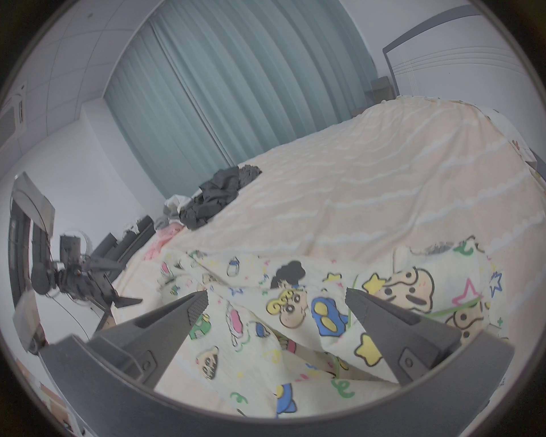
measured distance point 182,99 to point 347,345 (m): 2.13
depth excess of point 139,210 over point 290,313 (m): 1.79
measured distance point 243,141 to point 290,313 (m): 1.68
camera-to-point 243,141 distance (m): 1.48
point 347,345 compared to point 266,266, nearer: point 347,345
